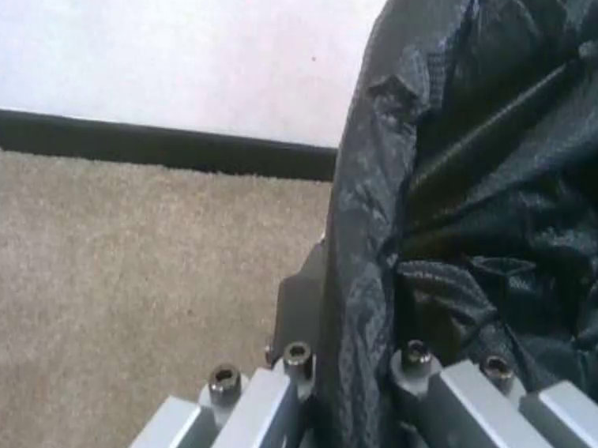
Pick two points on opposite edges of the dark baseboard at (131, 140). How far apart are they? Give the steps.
True size ≈ 5.3 cm
Edge pixels: (129, 162), (133, 125)
Size in the image = sqrt((133 - 129)^2 + (162 - 125)^2) = 37 px
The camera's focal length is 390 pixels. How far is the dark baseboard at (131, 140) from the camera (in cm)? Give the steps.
Distance = focal length * true size / size in the image = 390 * 5.3 / 37 = 55.9 cm
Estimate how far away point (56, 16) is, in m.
0.441
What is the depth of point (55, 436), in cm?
40.1
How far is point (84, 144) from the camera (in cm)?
56.4
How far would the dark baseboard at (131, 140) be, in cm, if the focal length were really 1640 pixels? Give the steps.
Distance = focal length * true size / size in the image = 1640 * 5.3 / 37 = 234.9 cm
